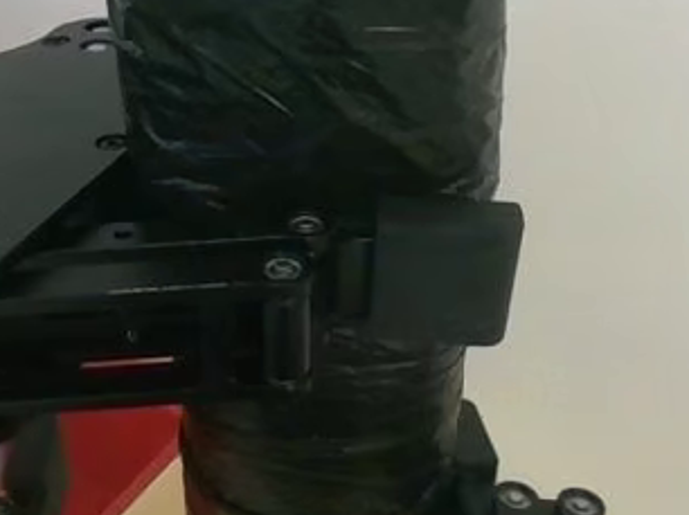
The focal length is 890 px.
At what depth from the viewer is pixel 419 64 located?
0.10m

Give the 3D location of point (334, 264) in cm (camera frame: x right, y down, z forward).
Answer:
(-0.2, 0.1, 11.8)

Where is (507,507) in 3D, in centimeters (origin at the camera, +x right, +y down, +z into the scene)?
(2.6, 4.1, 15.3)

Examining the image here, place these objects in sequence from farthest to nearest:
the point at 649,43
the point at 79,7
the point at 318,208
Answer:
the point at 79,7 > the point at 649,43 > the point at 318,208

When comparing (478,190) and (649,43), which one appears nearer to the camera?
(478,190)

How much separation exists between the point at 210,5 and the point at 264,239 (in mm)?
31

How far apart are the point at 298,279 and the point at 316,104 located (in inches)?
0.88

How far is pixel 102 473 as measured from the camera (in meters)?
0.36

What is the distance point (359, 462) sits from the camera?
14.3 centimetres

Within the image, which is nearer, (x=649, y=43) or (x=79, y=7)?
(x=649, y=43)

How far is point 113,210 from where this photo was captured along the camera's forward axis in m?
0.11

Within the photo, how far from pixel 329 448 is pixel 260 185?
51 mm

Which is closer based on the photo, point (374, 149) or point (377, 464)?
point (374, 149)

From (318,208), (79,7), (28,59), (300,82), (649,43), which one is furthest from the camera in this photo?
(79,7)

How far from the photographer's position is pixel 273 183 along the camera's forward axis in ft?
0.37

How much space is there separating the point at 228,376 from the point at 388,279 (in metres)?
0.02

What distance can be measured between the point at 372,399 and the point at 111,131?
0.06 metres

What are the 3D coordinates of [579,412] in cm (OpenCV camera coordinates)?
(7.7, 5.2, 31.4)

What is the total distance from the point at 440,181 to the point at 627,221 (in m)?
0.17

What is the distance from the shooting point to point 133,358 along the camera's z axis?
106mm

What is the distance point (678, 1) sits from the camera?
0.797 ft

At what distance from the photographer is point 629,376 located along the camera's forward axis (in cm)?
30.2

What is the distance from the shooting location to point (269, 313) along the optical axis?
11.0cm
